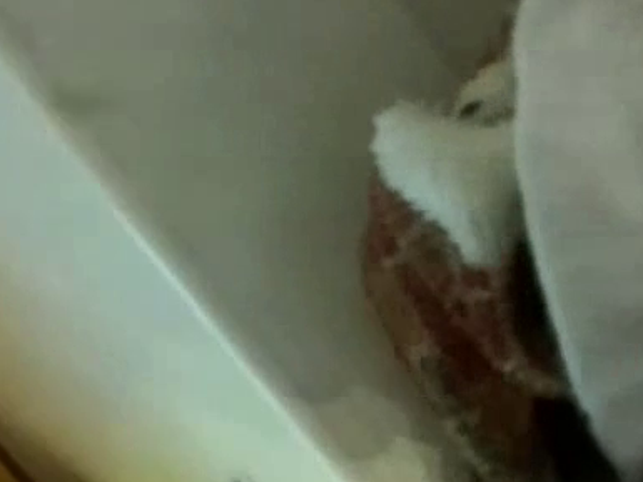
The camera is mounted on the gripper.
From where this photo was taken, how far away is the point at x=541, y=134? Report lengths in millimetres. Format: JSON

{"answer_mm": 130}

From where this photo was taken, how far away is the point at x=405, y=0? Report lengths in millimetres. Format: JSON

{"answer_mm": 202}

From where this photo was taken, how far away is the point at x=396, y=32? Report lengths in millimetres. Format: JSON

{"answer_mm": 199}

From where this photo was taken, how far away is the point at x=37, y=302? Report lengths in millimetres. Format: JSON

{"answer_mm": 221}

